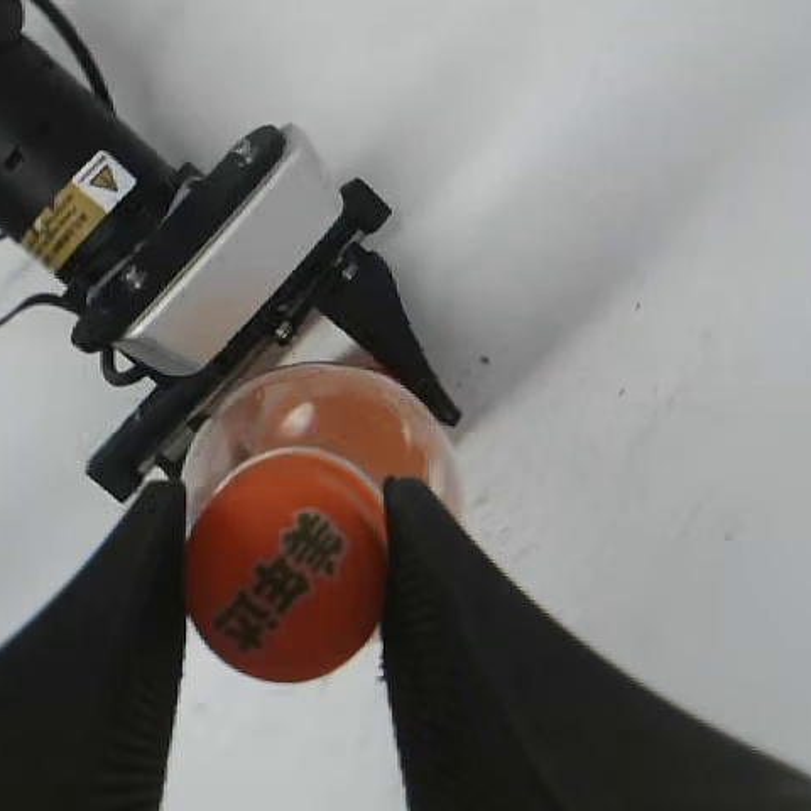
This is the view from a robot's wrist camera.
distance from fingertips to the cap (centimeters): 0.8
